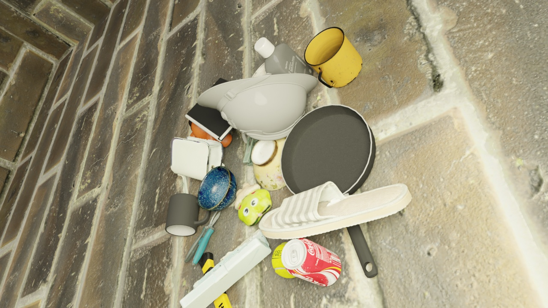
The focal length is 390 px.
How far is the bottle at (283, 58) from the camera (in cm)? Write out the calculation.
Edge pixels: (256, 51), (311, 68)
Physical size ≈ 13.6 cm
Apparent size = √((311 − 256)² + (68 − 51)²) = 58 px
Distance = focal length × physical size ÷ apparent size = 390 × 13.6 ÷ 58 = 91.4 cm
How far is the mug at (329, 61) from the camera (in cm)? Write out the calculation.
Edge pixels: (316, 34), (350, 82)
Physical size ≈ 13.1 cm
Apparent size = √((350 − 316)² + (82 − 34)²) = 59 px
Distance = focal length × physical size ÷ apparent size = 390 × 13.1 ÷ 59 = 86.6 cm
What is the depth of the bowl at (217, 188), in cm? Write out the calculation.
Edge pixels: (217, 166), (217, 211)
Physical size ≈ 11.0 cm
Apparent size = 211 − 166 = 45 px
Distance = focal length × physical size ÷ apparent size = 390 × 11.0 ÷ 45 = 95.3 cm
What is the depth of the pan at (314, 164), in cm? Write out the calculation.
Edge pixels: (363, 117), (366, 276)
Physical size ≈ 30.1 cm
Apparent size = √((366 − 363)² + (276 − 117)²) = 159 px
Distance = focal length × physical size ÷ apparent size = 390 × 30.1 ÷ 159 = 73.8 cm
